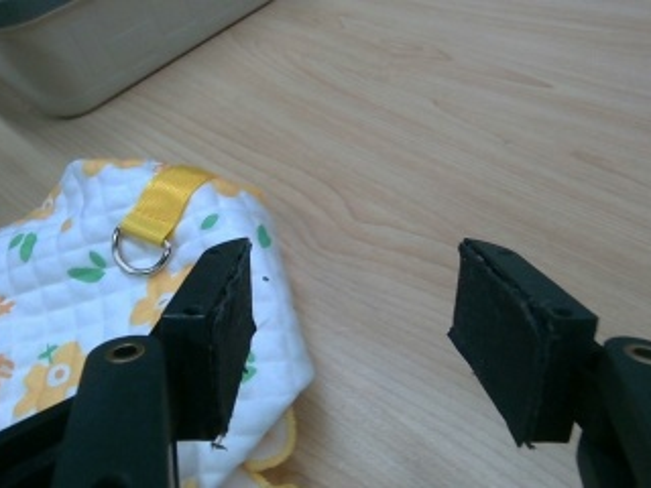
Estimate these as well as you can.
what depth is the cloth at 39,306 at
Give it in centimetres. About 16.9 centimetres.
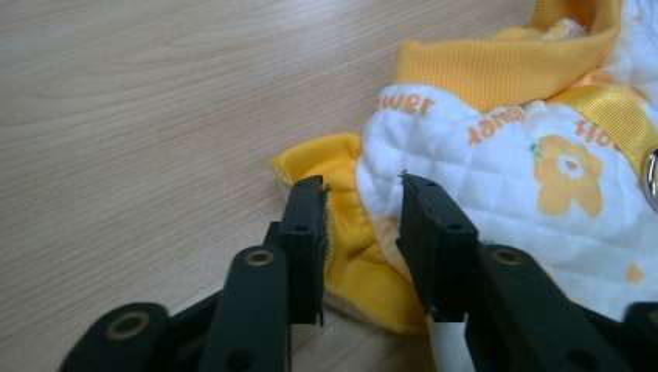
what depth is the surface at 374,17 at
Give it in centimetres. About 16.3 centimetres.
